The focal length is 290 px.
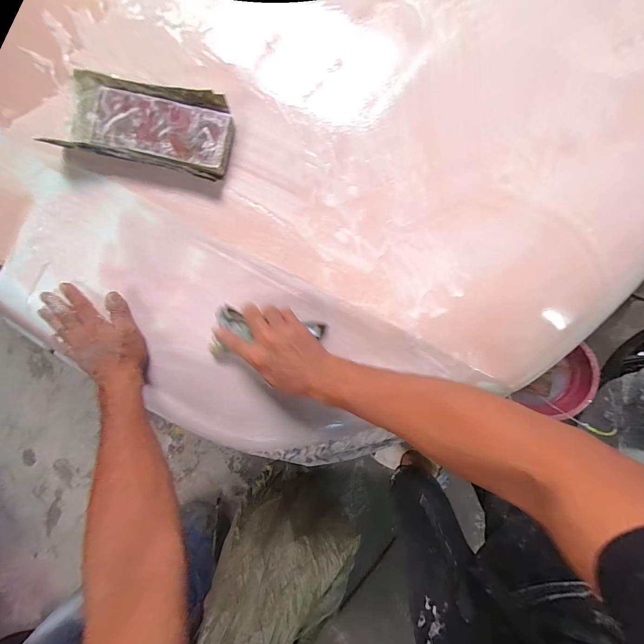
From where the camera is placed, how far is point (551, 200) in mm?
400

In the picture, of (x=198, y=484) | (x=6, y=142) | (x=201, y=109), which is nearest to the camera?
(x=201, y=109)

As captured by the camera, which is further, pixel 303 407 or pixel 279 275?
pixel 303 407

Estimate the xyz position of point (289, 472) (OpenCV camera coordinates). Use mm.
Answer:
(-170, 790, 1511)

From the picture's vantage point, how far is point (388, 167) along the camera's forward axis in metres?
0.399

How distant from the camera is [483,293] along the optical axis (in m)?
0.420

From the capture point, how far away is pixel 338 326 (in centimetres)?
41.9

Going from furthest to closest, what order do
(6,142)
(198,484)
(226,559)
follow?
(198,484), (226,559), (6,142)

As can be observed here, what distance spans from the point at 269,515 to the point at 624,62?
1686 mm

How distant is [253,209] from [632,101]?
0.532 meters

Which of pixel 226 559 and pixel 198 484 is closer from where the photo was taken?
pixel 226 559

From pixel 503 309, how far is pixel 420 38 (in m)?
0.386

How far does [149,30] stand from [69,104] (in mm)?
149

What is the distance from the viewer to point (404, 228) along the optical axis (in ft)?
1.330

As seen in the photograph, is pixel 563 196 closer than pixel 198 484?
Yes

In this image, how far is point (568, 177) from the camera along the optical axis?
39.7 cm

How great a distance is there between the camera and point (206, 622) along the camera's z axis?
1.003m

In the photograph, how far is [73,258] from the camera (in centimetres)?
42.6

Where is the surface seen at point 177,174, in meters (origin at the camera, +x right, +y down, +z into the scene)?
(-0.193, -0.196, 0.384)

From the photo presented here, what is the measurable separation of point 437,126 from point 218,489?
178.7 centimetres

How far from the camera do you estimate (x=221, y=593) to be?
1.039 meters

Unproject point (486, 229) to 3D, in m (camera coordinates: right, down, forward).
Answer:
(0.230, -0.129, 0.402)

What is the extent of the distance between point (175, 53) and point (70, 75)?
0.482 ft
